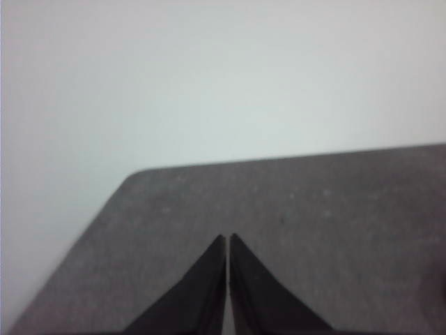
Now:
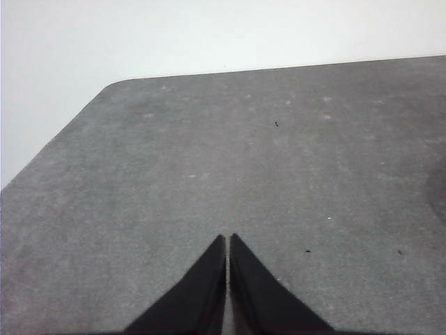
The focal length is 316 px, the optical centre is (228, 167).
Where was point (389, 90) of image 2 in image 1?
[383, 184]
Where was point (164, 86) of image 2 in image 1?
[179, 177]
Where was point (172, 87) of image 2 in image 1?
[186, 178]
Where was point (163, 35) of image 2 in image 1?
[179, 133]
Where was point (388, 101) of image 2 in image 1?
[382, 196]
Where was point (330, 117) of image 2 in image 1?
[330, 213]
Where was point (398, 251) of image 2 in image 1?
out of view
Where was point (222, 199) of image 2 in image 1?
hidden
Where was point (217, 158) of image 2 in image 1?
hidden
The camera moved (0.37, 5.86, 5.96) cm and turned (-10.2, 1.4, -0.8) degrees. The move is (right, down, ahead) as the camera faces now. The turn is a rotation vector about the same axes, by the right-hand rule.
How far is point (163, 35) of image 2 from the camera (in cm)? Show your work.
In image 1: (179, 133)
Lens distortion: small
Without the rotation = (179, 133) rotated by (10.2, -1.4, 0.8) degrees = (170, 73)
Shift in y = 73 - 35 = 38 px
Pixels from centre = 73 - 167 = -94 px
Depth = (focal length * move down - pixels from centre * move ahead) / shift = (316 * 5.86 - (-94) * 5.96) / 38 = (1851.76 - (-560.24)) / 38 = 2412 / 38 = 63.5 cm
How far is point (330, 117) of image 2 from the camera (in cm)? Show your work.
In image 1: (330, 213)
Lens distortion: small
Without the rotation = (330, 213) rotated by (10.2, -1.4, 0.8) degrees = (320, 158)
Shift in y = 158 - 117 = 41 px
Pixels from centre = 158 - 167 = -9 px
Depth = (focal length * move down - pixels from centre * move ahead) / shift = (316 * 5.86 - (-9) * 5.96) / 41 = (1851.76 - (-53.64)) / 41 = 1905.4 / 41 = 46.5 cm
